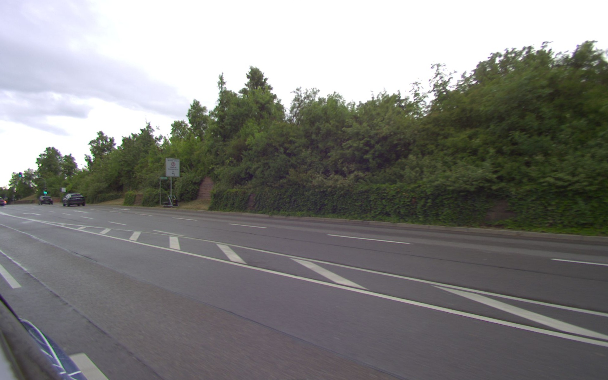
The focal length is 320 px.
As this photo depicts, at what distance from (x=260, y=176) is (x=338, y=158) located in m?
5.77

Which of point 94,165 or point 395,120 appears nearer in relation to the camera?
point 395,120

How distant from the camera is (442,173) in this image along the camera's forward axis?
39.5ft

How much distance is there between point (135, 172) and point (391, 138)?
35145mm

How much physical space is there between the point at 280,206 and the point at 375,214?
20.5 ft

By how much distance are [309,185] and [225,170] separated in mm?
8965

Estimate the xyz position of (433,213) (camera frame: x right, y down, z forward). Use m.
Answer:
(5.06, 0.89, 11.88)

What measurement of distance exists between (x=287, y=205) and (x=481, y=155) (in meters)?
9.82

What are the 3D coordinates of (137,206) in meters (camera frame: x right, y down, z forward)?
(-17.28, 1.87, 33.74)

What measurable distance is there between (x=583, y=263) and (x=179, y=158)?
32176 mm

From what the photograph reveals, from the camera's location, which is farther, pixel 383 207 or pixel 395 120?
pixel 395 120

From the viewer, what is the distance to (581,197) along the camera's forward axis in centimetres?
905

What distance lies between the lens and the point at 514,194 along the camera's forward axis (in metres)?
10.3

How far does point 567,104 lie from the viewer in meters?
11.0

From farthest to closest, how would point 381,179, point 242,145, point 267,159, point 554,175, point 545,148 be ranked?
point 242,145 → point 267,159 → point 381,179 → point 545,148 → point 554,175

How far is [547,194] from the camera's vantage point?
9.64m

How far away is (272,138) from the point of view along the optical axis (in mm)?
21176

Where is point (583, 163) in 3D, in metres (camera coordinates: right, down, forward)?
(8.32, -0.72, 9.25)

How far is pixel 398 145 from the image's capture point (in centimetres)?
1463

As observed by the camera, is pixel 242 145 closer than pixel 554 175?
No

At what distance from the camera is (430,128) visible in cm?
1351

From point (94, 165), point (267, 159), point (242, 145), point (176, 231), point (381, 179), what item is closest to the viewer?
point (176, 231)

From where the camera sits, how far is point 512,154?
11097 millimetres
